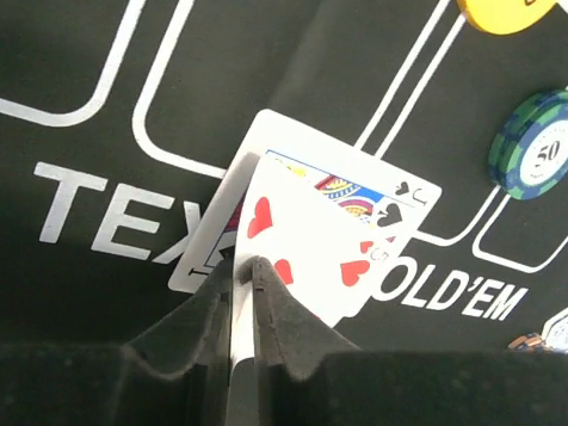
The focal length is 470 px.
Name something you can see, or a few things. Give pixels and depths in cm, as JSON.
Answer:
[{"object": "mat", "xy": [8, 13], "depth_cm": 8.7}]

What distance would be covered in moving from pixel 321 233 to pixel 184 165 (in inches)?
2.02

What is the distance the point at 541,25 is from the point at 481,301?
0.444ft

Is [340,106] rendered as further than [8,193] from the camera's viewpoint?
Yes

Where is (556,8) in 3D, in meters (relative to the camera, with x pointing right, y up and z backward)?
(0.088, 0.066, -0.157)

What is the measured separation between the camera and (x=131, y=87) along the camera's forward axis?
106mm

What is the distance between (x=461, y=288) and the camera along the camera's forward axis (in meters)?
0.225

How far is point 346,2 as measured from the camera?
12.1cm

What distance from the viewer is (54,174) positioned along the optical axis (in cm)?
10.8

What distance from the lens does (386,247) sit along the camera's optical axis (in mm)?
173

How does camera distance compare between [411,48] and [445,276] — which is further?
[445,276]

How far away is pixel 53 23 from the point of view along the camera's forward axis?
0.092 metres

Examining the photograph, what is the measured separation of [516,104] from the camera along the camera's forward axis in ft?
0.569

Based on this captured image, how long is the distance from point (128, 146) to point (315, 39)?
56 mm

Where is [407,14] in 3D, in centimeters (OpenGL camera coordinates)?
(3.4, 5.5, -13.2)

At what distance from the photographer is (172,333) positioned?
85mm

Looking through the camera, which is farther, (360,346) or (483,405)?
(360,346)

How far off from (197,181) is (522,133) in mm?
117
